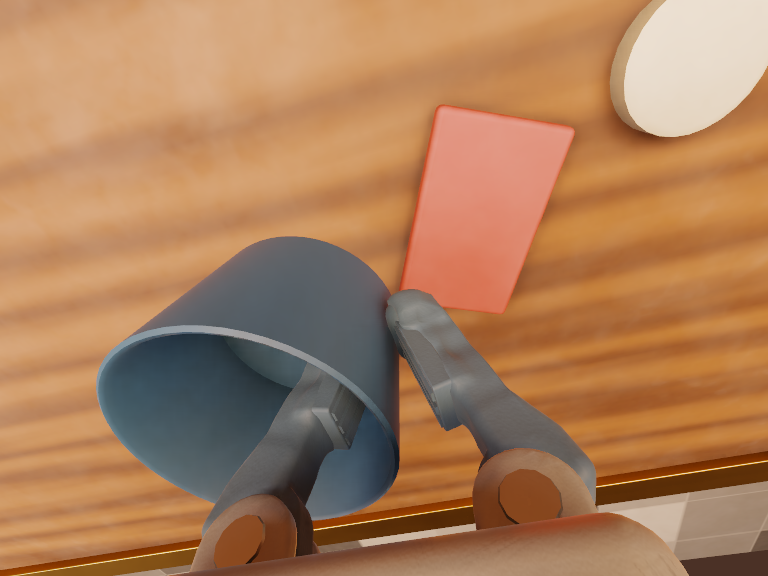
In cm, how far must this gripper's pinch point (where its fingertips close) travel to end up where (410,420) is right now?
25.5

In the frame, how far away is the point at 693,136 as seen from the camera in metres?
0.217

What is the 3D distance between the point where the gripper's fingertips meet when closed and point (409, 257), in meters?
0.127

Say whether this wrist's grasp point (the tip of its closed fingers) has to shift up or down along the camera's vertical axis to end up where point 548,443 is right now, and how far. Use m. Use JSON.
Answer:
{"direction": "down", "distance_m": 0.016}

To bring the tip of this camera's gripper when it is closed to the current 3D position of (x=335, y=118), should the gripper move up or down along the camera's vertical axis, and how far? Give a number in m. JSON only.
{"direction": "up", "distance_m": 0.109}

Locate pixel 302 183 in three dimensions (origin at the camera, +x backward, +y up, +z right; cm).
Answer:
(-23.1, 6.6, -5.1)

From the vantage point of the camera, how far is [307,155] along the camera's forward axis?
0.222 m

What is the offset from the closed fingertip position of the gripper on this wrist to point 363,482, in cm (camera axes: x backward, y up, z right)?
(1.1, -4.8, -0.7)

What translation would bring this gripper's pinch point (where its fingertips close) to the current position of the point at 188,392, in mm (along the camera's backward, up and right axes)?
(-2, -24, -67)

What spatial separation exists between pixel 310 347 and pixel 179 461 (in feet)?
0.248

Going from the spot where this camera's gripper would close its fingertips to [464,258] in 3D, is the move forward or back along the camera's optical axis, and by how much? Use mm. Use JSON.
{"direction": "forward", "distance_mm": 122}

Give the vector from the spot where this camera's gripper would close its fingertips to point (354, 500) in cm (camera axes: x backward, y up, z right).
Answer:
(1.2, -5.3, -1.0)

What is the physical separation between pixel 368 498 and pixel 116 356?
0.075 meters

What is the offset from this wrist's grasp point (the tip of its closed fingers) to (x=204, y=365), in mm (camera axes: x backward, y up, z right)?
(-9, -17, -66)

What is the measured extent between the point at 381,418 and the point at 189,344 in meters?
0.078

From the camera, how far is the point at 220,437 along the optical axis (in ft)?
0.421

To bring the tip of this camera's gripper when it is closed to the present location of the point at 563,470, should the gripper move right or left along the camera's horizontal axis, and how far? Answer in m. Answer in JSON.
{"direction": "right", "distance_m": 0.028}

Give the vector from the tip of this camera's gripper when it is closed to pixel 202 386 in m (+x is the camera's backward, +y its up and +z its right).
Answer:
(-0.007, -0.024, -0.065)

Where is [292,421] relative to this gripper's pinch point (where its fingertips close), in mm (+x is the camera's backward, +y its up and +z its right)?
(35, -20, -23)

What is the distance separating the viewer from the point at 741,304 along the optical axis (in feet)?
0.918
